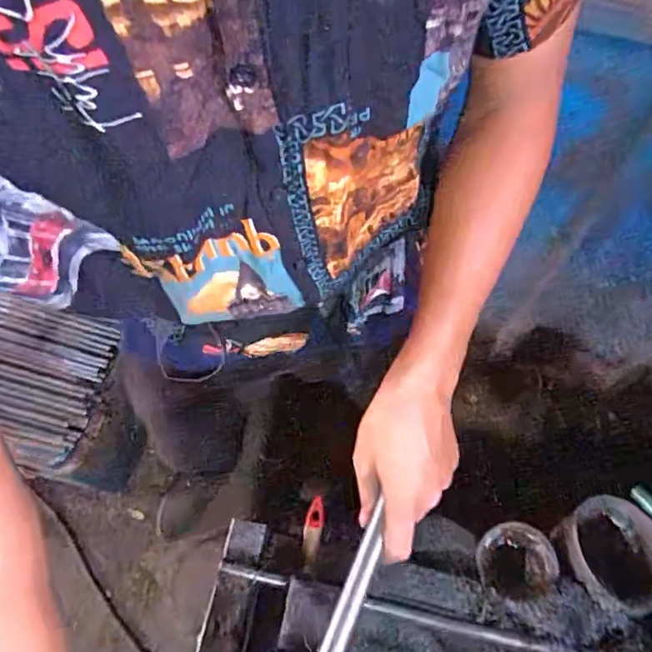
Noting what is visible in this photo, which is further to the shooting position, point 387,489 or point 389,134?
point 387,489

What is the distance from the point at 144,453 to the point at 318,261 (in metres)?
1.040

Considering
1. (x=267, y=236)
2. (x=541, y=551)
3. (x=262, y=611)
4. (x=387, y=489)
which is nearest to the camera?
(x=267, y=236)

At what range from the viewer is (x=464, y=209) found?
40.3cm

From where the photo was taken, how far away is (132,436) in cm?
128.5

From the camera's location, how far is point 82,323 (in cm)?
99.6

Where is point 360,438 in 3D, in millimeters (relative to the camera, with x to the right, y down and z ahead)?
(27, 88, 425)

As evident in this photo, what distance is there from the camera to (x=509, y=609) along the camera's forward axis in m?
0.597

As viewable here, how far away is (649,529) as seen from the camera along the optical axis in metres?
0.659

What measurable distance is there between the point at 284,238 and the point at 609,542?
1.856 ft

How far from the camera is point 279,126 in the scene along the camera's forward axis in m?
0.274

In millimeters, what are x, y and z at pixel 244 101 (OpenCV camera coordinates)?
(-38, -106, 259)

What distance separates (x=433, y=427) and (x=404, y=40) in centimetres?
26.2

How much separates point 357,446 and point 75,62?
0.317m

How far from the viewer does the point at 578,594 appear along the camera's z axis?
1.957 ft

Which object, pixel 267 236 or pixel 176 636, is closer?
pixel 267 236

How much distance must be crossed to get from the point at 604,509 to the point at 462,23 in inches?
24.45

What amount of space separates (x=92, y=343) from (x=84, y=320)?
45 mm

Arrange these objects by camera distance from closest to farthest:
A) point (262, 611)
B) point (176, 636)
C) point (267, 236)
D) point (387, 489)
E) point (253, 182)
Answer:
point (253, 182), point (267, 236), point (387, 489), point (262, 611), point (176, 636)

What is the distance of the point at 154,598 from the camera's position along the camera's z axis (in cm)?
119.6

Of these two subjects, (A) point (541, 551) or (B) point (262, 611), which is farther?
(A) point (541, 551)

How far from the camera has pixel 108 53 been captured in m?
0.206

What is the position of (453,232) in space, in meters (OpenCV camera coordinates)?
(0.095, -0.070, 0.410)
